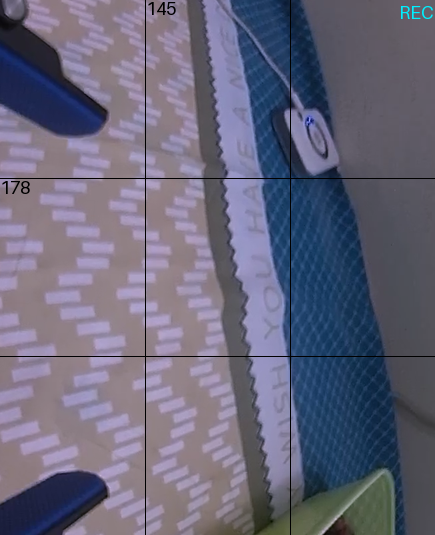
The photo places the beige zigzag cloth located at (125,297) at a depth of 6.9 inches.
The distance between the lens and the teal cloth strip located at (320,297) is 12.3 inches.
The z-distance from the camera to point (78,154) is 6.7 inches.
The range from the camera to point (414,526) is 13.4 inches.
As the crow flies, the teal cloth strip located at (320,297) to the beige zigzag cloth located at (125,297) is 7.2 inches.
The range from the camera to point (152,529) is 6.2 inches.
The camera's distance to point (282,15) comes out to 15.4 inches.
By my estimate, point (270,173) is 11.4 inches from the camera.
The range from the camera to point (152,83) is 8.5 inches.
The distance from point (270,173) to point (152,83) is 4.4 inches.
